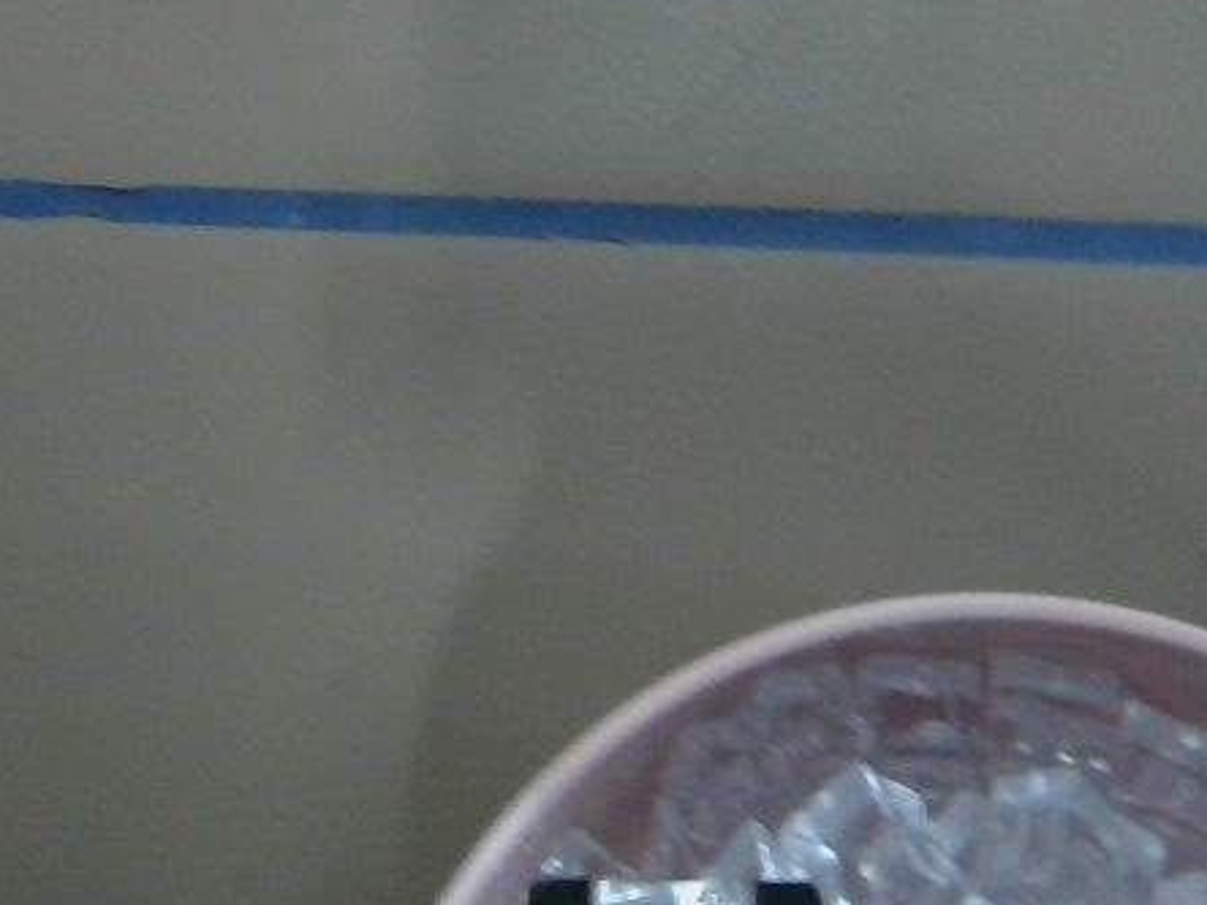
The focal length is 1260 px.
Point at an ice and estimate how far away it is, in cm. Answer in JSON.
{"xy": [1181, 770], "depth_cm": 22.5}
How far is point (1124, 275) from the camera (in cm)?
29.6
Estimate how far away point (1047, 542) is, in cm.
28.8
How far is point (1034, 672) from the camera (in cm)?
23.1
